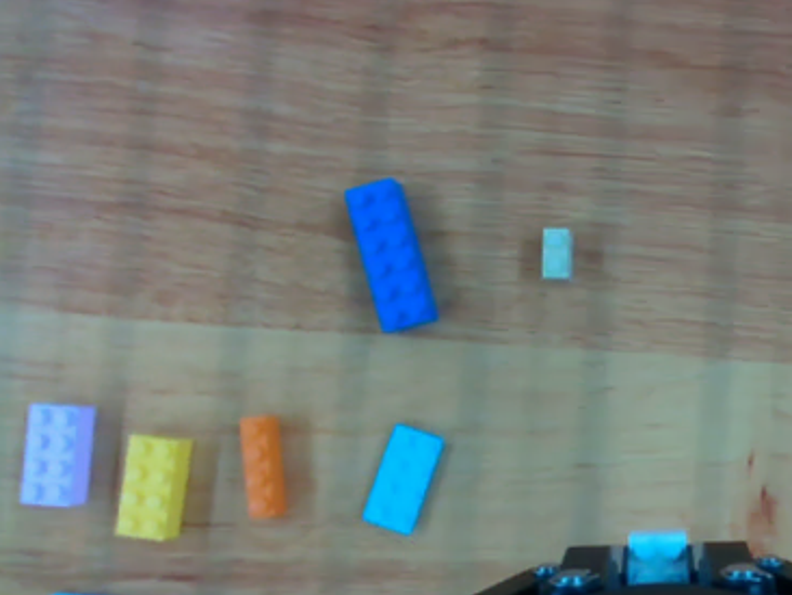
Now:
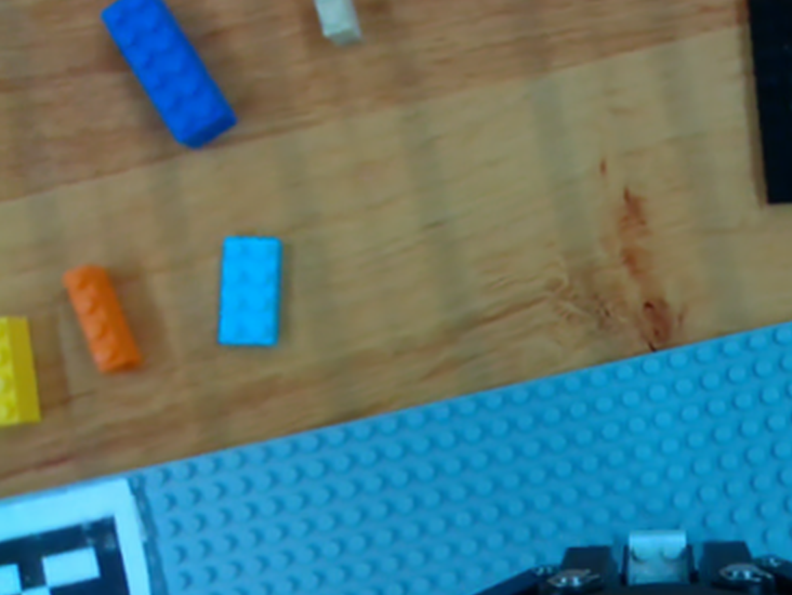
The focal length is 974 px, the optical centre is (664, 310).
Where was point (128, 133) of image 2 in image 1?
[336, 298]
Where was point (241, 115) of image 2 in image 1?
[442, 315]
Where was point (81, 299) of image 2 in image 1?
[252, 447]
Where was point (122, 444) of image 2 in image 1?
[245, 581]
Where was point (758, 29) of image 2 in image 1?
out of view
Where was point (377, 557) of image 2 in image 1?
out of view
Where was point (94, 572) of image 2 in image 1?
out of view
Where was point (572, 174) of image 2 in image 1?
[722, 459]
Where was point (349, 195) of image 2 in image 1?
[517, 416]
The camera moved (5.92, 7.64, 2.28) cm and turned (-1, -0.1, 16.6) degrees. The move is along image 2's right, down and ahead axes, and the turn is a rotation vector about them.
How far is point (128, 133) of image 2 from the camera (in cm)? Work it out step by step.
Match in image 1: (336, 298)
Lens distortion: small
With the camera's turn undone = (336, 298) rotated by (1, 0.1, -16.6) degrees = (346, 375)
Shift in y = 375 - 133 = 242 px
Pixels from centre = 375 - 310 = 65 px
Depth = (focal length × move down - pixels from centre × move ahead) / shift = (974 × 7.64 - 65 × 2.28) / 242 = (7441.36 - 148.2) / 242 = 7293.16 / 242 = 30.1 cm
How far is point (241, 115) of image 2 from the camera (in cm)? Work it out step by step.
Match in image 1: (442, 315)
Lens distortion: small
With the camera's turn undone = (442, 315) rotated by (1, 0.1, -16.6) degrees = (452, 361)
Shift in y = 361 - 115 = 246 px
Pixels from centre = 361 - 310 = 51 px
Depth = (focal length × move down - pixels from centre × move ahead) / shift = (974 × 7.64 - 51 × 2.28) / 246 = (7441.36 - 116.28) / 246 = 7325.08 / 246 = 29.8 cm
